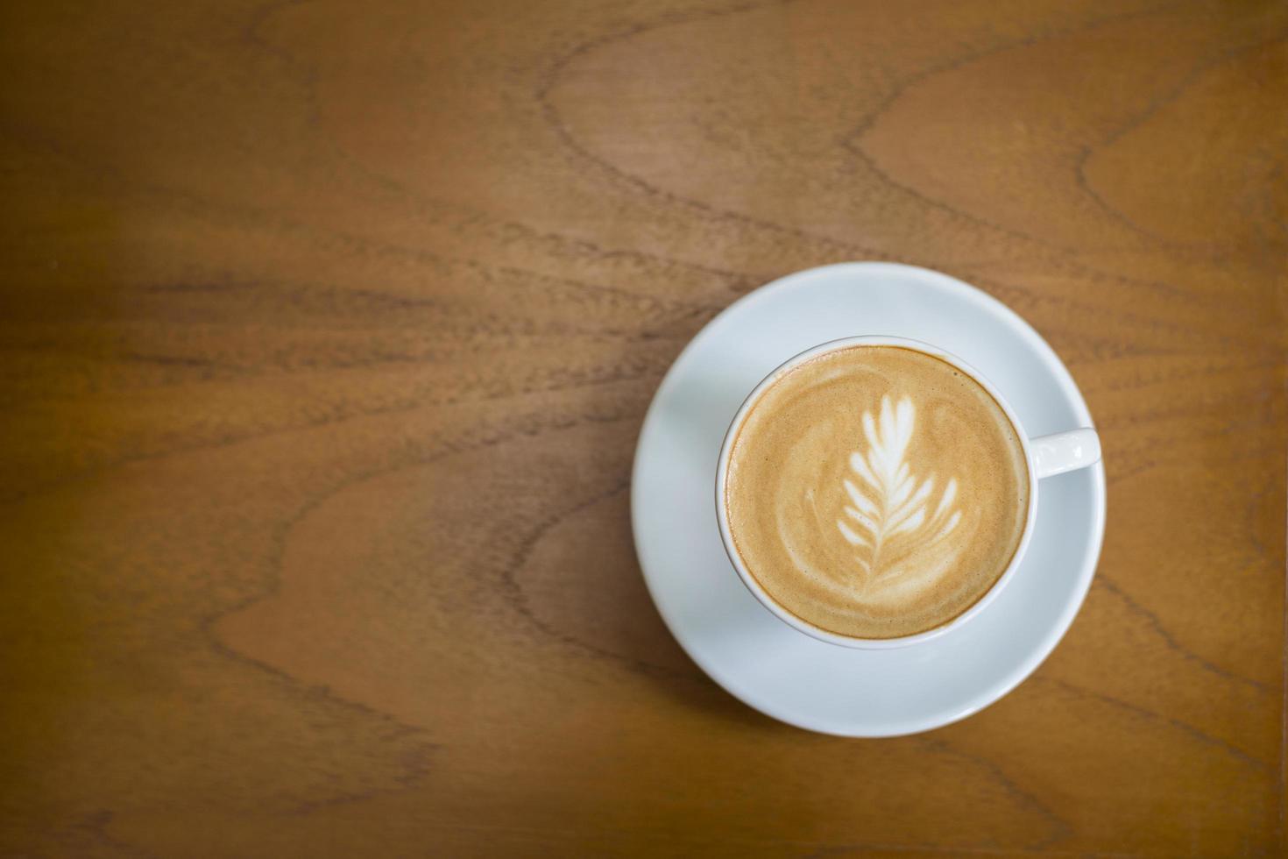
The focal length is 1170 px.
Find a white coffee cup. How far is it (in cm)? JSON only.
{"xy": [1036, 460], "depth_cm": 34.2}
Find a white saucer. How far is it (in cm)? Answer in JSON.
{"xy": [770, 642], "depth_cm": 38.1}
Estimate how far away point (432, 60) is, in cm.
41.4
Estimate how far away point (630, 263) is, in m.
0.407
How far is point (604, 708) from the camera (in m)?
0.406
